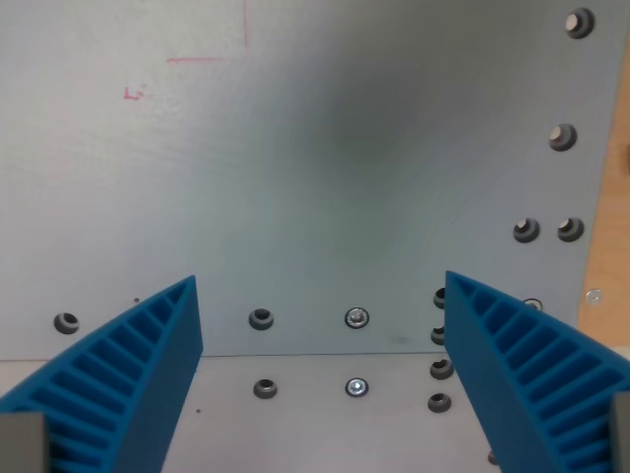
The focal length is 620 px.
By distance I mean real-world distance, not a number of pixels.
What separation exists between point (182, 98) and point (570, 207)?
10.48 inches

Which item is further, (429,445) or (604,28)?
(429,445)

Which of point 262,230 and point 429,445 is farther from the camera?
point 429,445

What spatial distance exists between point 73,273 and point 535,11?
0.346 meters

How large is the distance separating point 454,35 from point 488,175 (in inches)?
3.64

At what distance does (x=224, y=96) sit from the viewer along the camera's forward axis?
1.296ft

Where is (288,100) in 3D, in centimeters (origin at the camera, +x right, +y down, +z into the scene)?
(-1.7, -8.6, 39.6)

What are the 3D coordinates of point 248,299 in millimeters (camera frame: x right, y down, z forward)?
(-48, 46, 447)

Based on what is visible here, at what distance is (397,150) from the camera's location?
409 mm

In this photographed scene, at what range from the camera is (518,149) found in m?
0.410

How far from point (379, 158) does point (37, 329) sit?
0.899 ft

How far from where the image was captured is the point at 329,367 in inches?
18.43

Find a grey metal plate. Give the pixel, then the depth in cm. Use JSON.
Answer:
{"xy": [323, 156], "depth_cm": 41.0}

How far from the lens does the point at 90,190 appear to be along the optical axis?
0.416m

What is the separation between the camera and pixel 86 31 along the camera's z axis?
14.99 inches

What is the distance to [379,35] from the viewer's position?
38.3 centimetres

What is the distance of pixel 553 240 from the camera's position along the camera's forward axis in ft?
1.423

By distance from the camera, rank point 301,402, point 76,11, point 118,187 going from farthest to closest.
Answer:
point 301,402
point 118,187
point 76,11
